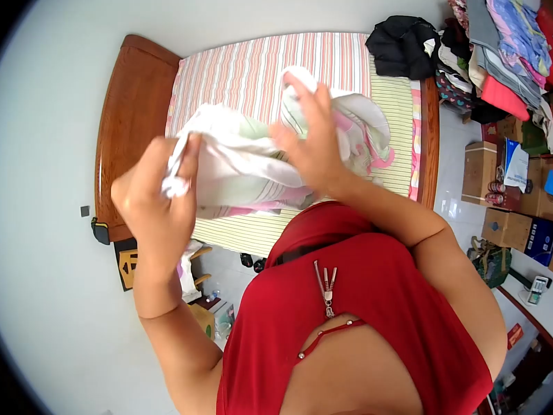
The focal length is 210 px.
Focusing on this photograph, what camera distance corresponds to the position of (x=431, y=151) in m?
0.961

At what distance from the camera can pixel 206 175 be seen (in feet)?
0.639

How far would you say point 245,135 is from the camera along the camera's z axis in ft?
0.877

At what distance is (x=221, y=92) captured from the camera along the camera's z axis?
1499mm

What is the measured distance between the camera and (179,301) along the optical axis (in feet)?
1.029

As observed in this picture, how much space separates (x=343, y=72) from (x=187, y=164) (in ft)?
4.683

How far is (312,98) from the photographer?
0.711ft

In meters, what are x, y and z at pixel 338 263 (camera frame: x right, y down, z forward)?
(0.080, 0.074, 0.263)

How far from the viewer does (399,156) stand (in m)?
1.148

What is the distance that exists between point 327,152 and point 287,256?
0.213 m

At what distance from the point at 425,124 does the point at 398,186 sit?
43.8cm

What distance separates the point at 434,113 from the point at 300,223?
1155mm

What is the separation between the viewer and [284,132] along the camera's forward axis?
0.647 feet

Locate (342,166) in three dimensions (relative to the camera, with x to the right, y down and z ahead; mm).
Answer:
(81, -50, 248)

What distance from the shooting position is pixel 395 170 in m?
1.172

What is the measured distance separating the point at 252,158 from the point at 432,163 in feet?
3.983

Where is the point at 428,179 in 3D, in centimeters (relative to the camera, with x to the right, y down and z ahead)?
(87.1, -15.2, 99.2)

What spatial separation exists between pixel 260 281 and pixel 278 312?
0.077m
